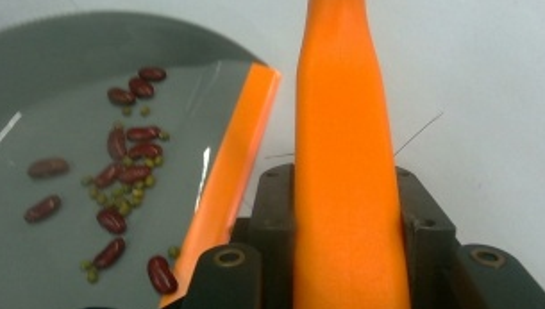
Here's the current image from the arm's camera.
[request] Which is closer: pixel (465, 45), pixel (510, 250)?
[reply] Pretty sure it's pixel (510, 250).
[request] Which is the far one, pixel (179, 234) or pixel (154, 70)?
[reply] Pixel (154, 70).
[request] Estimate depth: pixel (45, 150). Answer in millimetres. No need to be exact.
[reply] Somewhere near 204 mm.
